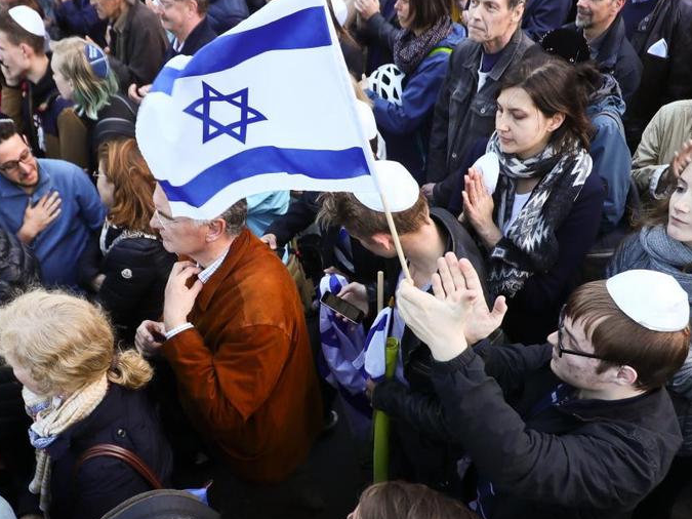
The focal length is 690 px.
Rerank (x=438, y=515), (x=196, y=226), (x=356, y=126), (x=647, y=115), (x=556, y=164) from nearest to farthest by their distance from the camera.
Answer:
(x=438, y=515)
(x=356, y=126)
(x=196, y=226)
(x=556, y=164)
(x=647, y=115)

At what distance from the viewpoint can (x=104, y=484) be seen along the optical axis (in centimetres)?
230

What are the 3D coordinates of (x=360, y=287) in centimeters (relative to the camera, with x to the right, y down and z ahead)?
(6, 13, 317)

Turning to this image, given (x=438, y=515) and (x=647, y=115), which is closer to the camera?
(x=438, y=515)

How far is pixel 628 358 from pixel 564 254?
1222 mm

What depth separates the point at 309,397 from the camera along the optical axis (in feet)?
10.4

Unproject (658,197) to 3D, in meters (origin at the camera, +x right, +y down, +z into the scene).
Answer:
(1.56, -0.30, 3.60)

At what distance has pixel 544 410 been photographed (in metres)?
2.37

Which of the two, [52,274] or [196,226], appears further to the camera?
[52,274]

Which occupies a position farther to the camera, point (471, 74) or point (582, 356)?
point (471, 74)

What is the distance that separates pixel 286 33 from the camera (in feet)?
6.88

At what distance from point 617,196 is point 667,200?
434 mm

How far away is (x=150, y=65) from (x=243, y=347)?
14.0 ft

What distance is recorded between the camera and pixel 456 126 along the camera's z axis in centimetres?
428

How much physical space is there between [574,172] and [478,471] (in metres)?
1.36

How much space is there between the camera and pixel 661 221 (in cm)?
299

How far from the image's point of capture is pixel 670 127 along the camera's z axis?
3.95 m

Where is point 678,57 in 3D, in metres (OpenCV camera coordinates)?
(2.28, -1.37, 5.02)

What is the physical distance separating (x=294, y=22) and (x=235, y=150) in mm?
428

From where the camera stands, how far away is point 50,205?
12.1 ft

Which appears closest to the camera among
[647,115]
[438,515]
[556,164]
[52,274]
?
[438,515]

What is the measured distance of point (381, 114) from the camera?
15.8ft

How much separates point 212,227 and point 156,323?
51 cm
